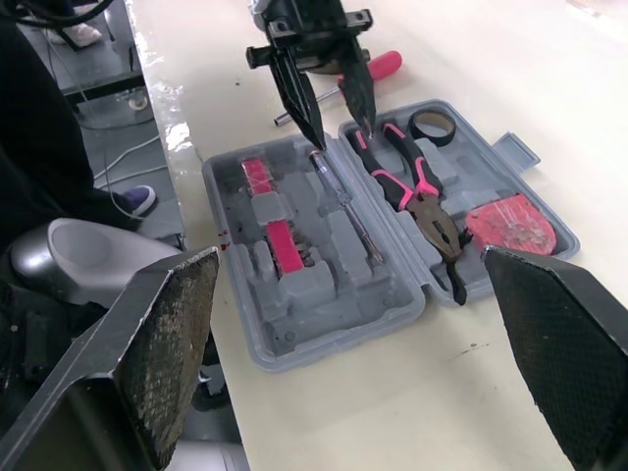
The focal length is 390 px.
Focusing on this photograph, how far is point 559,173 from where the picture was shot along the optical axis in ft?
1.11

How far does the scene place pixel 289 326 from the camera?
0.26m

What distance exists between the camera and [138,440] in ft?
0.20

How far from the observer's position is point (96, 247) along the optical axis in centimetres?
39.8

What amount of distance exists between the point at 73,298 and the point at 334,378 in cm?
28.5

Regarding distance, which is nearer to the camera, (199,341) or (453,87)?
(199,341)

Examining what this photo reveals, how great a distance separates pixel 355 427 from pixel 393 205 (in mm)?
165

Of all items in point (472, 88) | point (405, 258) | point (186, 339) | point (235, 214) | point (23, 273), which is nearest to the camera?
point (186, 339)

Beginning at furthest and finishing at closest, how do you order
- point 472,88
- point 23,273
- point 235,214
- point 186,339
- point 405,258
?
1. point 472,88
2. point 23,273
3. point 235,214
4. point 405,258
5. point 186,339

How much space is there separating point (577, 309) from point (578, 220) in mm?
297

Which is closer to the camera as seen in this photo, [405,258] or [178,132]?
[405,258]

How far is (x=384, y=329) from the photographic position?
9.73 inches

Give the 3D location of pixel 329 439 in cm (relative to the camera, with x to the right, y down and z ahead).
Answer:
(0.9, 11.8, 22.4)

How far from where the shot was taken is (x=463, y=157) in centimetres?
33.7

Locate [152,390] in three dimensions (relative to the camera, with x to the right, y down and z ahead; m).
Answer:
(-0.027, 0.025, 0.064)

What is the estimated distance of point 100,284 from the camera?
0.39 m

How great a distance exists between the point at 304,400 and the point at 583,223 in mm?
261

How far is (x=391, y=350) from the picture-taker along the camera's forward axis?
25.2cm

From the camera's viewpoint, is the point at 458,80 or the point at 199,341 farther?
the point at 458,80

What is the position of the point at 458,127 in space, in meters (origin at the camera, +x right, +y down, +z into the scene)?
(0.134, -0.104, 0.353)

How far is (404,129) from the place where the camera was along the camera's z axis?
1.185 feet

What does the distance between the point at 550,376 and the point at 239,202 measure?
27.4 centimetres

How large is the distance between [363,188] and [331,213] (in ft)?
0.11
